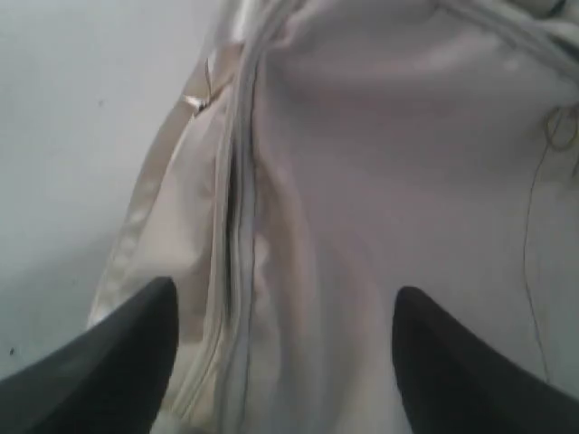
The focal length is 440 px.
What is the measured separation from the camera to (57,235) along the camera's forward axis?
0.339 metres

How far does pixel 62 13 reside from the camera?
363 millimetres

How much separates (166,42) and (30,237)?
0.607 feet

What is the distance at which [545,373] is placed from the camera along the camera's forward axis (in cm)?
28.8

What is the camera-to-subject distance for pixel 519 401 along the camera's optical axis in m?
0.070

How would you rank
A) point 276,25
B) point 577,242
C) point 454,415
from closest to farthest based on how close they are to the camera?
point 454,415 < point 276,25 < point 577,242

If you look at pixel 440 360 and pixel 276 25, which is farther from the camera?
pixel 276 25

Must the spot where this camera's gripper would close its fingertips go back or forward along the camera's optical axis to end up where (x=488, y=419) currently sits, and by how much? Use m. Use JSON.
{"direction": "back", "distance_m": 0.050}

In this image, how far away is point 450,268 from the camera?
0.960ft

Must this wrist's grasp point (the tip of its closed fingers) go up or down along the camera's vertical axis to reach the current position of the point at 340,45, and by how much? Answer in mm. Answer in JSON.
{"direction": "up", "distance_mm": 120}

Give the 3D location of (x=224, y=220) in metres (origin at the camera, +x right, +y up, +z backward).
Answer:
(-0.033, -0.011, -0.227)

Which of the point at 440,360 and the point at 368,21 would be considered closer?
the point at 440,360

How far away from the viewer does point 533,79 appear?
0.928 ft

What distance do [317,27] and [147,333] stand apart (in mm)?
203

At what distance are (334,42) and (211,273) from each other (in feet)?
0.482

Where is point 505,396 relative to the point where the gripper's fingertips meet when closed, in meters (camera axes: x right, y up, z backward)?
(0.035, 0.000, 0.049)

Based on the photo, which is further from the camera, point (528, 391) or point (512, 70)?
point (512, 70)

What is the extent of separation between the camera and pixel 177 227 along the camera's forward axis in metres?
0.244

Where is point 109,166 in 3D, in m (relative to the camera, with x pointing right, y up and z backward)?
(-0.137, 0.024, -0.342)

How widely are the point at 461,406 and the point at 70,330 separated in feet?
1.025

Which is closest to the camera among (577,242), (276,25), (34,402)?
(34,402)

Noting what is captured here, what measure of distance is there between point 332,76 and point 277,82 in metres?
0.035

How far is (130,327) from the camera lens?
0.088 m

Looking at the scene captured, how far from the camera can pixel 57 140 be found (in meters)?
0.348

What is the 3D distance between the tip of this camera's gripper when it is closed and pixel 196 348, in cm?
12.0

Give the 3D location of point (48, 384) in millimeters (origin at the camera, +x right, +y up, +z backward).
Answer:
(-36, -28, -68)

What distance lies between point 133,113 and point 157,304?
27.9 cm
